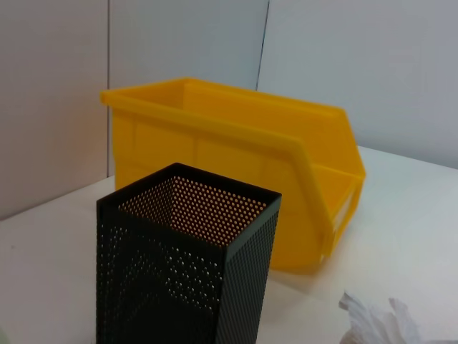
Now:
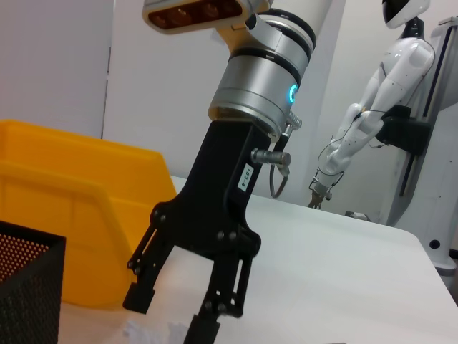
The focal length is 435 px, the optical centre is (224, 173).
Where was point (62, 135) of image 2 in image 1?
[238, 92]
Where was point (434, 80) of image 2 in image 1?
out of view
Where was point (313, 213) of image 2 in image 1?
out of view
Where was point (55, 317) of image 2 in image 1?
[264, 278]
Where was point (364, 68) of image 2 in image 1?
out of view
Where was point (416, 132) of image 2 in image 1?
out of view
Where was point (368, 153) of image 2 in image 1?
out of view
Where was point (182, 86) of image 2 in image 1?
[346, 40]
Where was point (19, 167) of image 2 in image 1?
[214, 121]
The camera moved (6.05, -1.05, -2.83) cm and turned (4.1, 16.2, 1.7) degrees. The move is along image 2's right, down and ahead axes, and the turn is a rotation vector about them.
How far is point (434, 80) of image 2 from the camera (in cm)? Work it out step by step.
In image 1: out of view, so can't triangulate
Depth ≈ 190.6 cm
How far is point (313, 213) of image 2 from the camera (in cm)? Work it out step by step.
In image 1: out of view, so can't triangulate
Depth ≈ 75.9 cm
